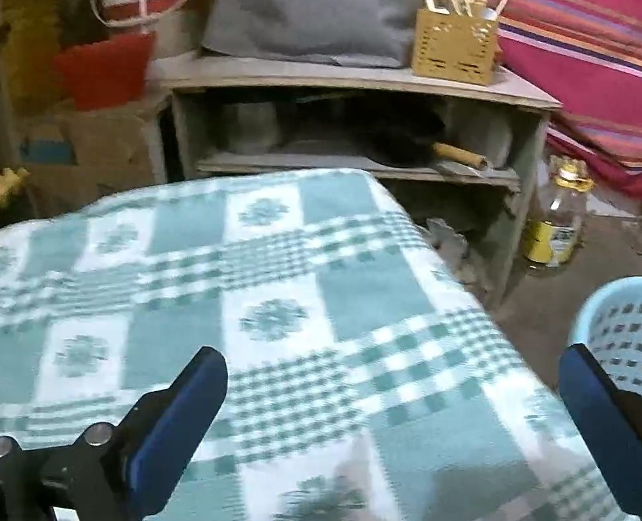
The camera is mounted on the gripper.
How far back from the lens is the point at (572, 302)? 970 millimeters
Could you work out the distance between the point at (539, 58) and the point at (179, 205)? 987 millimeters
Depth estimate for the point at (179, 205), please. 419 millimeters
